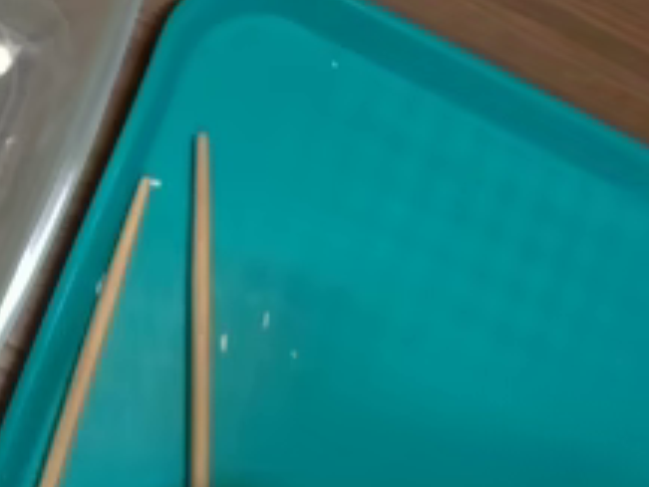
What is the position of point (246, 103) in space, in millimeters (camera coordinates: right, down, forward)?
(-32, -54, 386)

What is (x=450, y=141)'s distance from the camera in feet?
1.394

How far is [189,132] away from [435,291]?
12.0 cm

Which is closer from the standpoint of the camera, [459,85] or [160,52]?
[160,52]

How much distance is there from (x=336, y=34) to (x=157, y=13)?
0.072 meters

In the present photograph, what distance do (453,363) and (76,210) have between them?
167 mm

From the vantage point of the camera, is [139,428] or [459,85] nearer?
[139,428]

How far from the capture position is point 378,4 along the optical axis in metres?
0.418

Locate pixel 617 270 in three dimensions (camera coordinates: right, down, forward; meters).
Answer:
(0.120, 0.013, 0.456)

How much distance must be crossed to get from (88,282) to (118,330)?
0.070 feet

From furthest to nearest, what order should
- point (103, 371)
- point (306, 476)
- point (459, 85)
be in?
point (459, 85), point (306, 476), point (103, 371)

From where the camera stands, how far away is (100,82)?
0.258 meters

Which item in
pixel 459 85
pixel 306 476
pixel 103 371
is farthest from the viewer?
pixel 459 85

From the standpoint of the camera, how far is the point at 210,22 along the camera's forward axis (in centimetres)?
38.1

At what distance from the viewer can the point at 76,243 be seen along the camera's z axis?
34.3cm

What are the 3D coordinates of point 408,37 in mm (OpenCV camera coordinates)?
(29, -79, 405)

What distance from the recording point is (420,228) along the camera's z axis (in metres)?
0.415

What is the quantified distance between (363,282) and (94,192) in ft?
0.376

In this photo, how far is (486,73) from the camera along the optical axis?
16.50 inches

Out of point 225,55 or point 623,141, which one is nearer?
point 225,55

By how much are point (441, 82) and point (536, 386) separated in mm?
132

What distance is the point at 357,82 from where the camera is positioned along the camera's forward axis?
1.341 feet

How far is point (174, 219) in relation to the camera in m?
0.368
